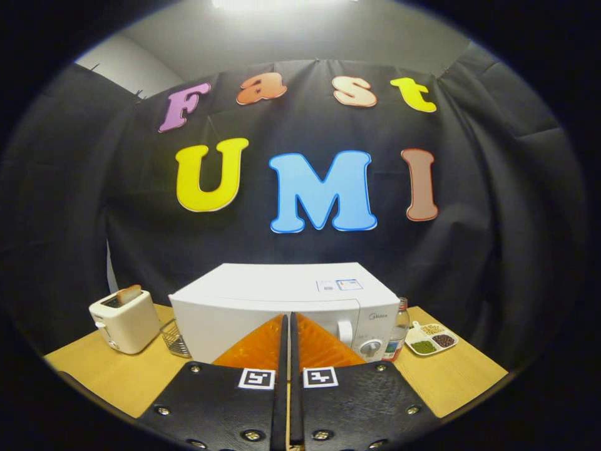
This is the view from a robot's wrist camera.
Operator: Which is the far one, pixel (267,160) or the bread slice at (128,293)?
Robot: pixel (267,160)
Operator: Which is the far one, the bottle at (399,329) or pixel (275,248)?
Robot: pixel (275,248)
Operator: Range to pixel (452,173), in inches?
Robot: around 23.5 inches
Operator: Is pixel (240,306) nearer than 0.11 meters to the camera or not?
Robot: no
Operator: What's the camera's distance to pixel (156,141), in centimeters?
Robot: around 67.7 centimeters
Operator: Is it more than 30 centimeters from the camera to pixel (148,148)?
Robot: yes
